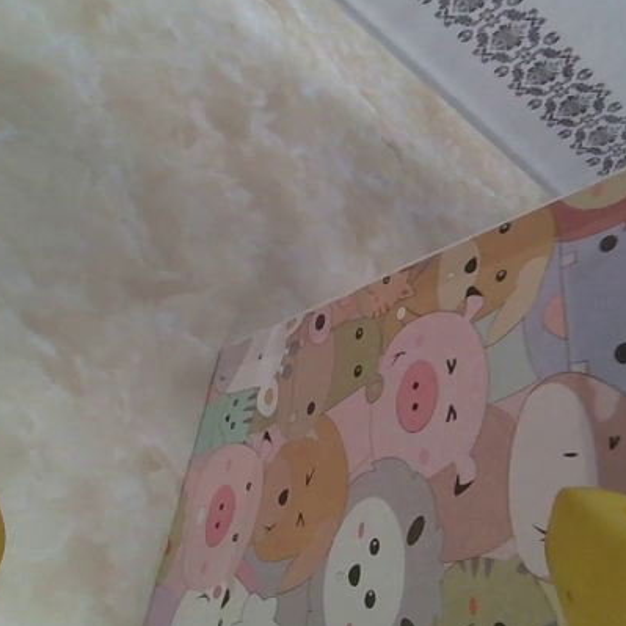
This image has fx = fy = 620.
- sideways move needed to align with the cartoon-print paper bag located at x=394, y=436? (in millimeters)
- About 43 mm to the right, I think.
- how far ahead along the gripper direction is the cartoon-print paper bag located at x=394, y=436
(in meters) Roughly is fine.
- Approx. 0.11 m.
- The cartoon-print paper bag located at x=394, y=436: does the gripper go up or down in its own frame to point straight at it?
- Move down.
